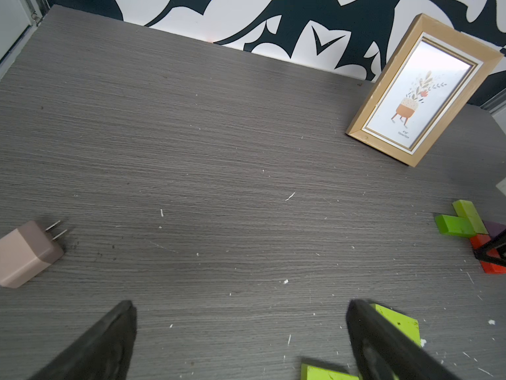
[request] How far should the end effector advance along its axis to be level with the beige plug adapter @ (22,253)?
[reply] about 9.5 cm
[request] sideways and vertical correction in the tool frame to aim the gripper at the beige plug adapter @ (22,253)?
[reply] 20.0 cm left, 5.4 cm down
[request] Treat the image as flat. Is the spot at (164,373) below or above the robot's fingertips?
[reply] below
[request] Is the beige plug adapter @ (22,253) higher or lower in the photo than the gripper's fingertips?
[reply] higher
